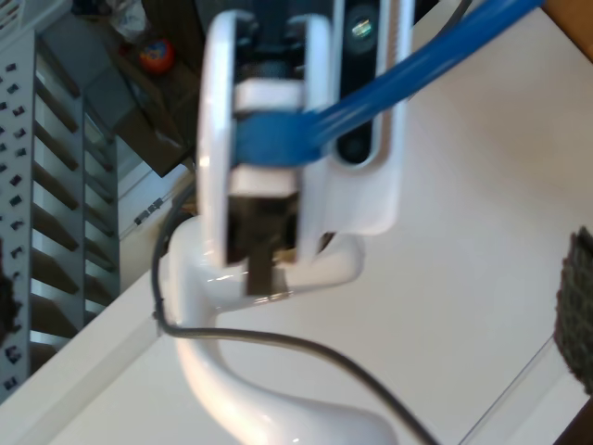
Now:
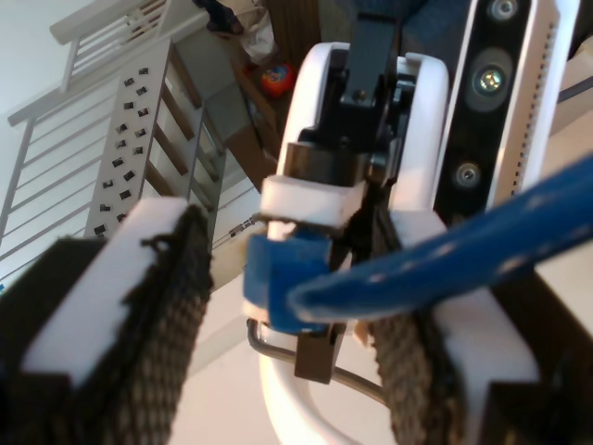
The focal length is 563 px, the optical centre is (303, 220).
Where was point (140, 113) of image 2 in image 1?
[15, 112]
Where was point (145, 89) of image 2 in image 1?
[16, 86]
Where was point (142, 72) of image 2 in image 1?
[9, 69]
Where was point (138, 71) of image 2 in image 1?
[5, 69]
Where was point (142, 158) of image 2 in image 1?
[26, 159]
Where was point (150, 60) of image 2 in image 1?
[16, 55]
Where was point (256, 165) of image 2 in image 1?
[150, 147]
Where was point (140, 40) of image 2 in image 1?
[2, 34]
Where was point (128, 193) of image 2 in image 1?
[19, 198]
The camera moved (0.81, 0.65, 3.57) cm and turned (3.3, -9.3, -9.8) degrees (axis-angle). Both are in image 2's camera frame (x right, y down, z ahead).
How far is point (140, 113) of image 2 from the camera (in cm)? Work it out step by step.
Same point in image 1: (15, 112)
Lens distortion: small
With the camera's turn undone = (15, 112) rotated by (-3.3, 9.3, 9.8) degrees = (142, 114)
Shift in x = 142 - 140 = 2 px, too small to triangulate
Depth by eye ≈ 277.7 cm
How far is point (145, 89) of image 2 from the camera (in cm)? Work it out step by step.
Same point in image 1: (16, 86)
Lens distortion: small
With the camera's turn undone = (16, 86) rotated by (-3.3, 9.3, 9.8) degrees = (147, 91)
Shift in x = 147 - 145 = 2 px, too small to triangulate
Depth by eye ≈ 280.6 cm
